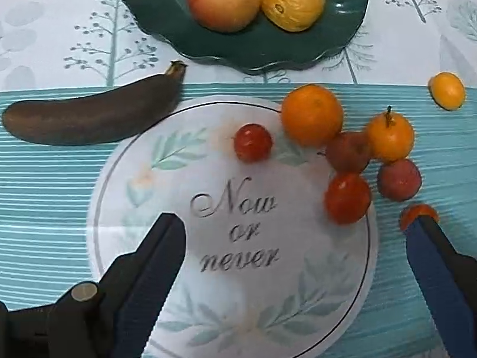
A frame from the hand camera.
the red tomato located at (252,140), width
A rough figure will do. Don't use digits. twenty-six millimetres
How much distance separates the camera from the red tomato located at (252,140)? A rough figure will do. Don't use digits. two hundred forty-three millimetres
